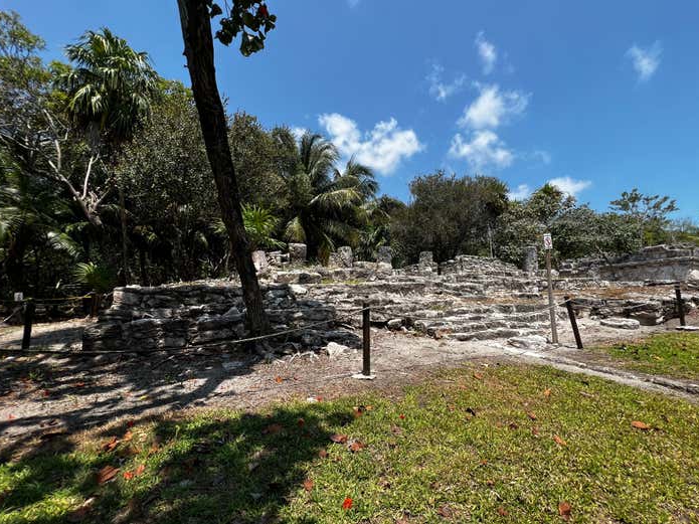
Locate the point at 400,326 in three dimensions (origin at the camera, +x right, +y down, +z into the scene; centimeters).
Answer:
(126, 155, 760)

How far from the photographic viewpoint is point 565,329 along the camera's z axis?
8.15 meters

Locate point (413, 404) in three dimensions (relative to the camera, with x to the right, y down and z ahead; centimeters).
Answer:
(74, 162, 357)

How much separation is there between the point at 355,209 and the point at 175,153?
529 inches

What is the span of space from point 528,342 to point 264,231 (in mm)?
8328

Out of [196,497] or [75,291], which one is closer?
[196,497]

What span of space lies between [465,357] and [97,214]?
1439 cm

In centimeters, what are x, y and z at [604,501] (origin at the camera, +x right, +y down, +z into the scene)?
(172, 161, 204)

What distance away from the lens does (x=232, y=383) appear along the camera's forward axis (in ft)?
15.0

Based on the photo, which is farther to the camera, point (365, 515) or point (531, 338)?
point (531, 338)

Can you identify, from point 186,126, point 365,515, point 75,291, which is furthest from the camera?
point 75,291

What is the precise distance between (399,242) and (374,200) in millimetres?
5092

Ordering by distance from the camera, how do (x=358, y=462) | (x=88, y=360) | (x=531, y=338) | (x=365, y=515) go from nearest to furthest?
(x=365, y=515) → (x=358, y=462) → (x=88, y=360) → (x=531, y=338)

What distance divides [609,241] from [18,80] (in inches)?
1269

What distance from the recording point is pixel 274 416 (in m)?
3.36

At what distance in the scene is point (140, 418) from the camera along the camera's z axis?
3482 millimetres

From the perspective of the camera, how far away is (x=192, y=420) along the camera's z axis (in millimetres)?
3342

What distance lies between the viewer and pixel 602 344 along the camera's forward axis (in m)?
6.41

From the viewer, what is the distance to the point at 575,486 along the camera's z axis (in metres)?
2.17

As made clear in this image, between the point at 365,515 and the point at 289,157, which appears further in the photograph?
the point at 289,157

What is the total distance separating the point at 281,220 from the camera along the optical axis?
2142cm

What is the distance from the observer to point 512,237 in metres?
24.8

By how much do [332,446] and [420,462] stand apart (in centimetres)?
77
